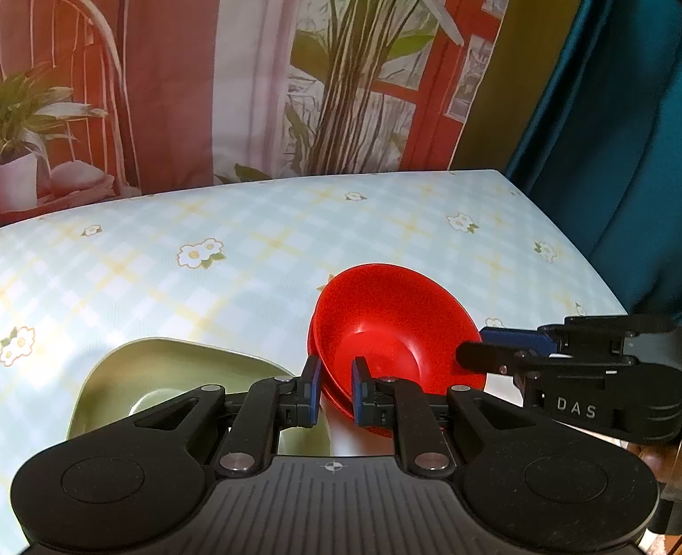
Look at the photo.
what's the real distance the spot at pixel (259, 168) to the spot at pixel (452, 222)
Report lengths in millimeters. 284
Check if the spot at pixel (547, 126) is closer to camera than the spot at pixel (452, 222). No.
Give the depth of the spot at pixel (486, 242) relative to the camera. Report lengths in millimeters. 395
